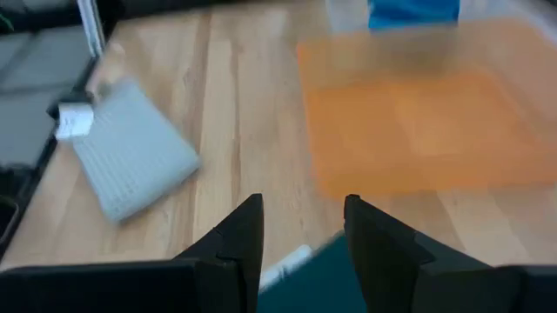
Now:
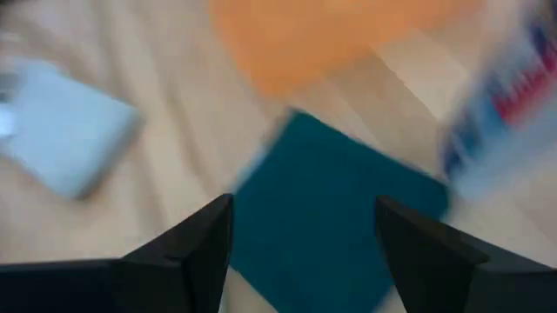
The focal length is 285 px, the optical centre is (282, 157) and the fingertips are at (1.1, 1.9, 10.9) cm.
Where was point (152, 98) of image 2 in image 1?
[217, 153]
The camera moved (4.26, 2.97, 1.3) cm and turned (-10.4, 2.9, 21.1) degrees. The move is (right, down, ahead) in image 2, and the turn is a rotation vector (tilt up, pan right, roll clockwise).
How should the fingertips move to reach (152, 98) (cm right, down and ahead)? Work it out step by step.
Match in image 1: (217, 153)
Lens distortion: small
Corrected for the turn = (217, 153) rotated by (10.4, -2.9, -21.1) degrees = (195, 129)
Shift in x = 195 - 152 = 43 px
Pixels from centre = 195 - 282 = -87 px
Depth = (focal length * move right - pixels from centre * move ahead) / shift = (285 * 4.26 - (-87) * 1.3) / 43 = (1214.1 - (-113.1)) / 43 = 1327.2 / 43 = 30.9 cm
Right of the camera = (x - centre x) * depth / focal length = (152 - 282) * 30.9 / 285 = -14.1 cm
Down from the camera = (y - centre y) * depth / focal length = (98 - 157) * 30.9 / 285 = -6.4 cm
From the fingertips = (right, down, depth) - fingertips = (-14.1, -6.4, 30.9) - (1.1, 1.9, 10.9) = (-15.2, -8.3, 20.0) cm
Between the fingers? no
